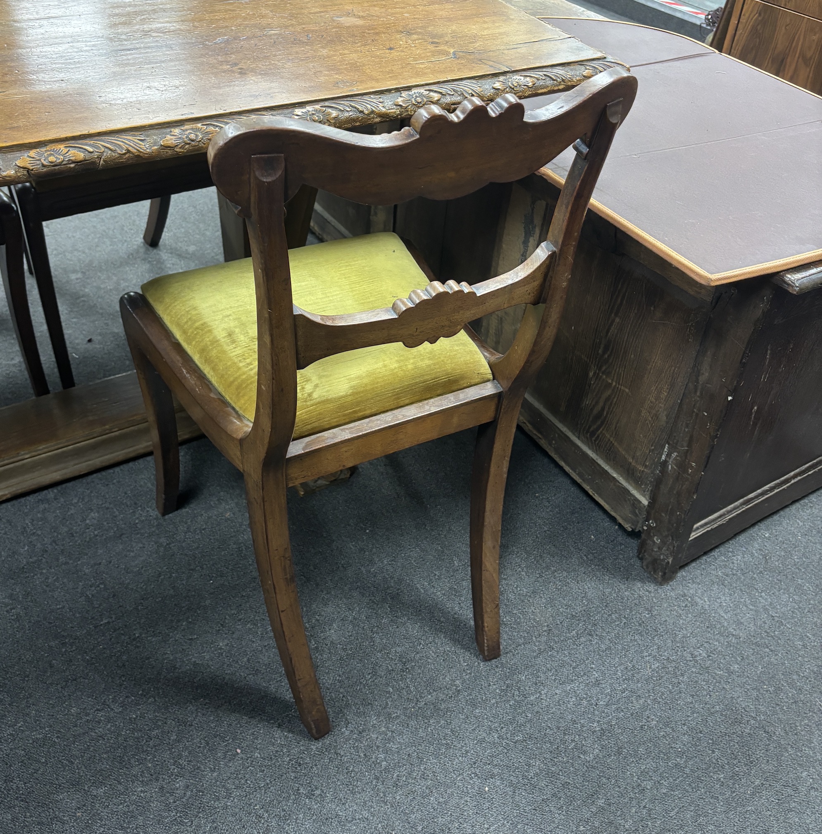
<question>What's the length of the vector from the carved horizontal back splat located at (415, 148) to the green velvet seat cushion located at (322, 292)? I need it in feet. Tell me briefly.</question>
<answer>1.5ft or so.</answer>
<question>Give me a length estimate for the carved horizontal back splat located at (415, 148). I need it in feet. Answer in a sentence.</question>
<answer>It's 1.5ft long.</answer>
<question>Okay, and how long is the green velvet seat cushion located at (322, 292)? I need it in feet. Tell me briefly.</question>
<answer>About 1.5ft, I think.</answer>
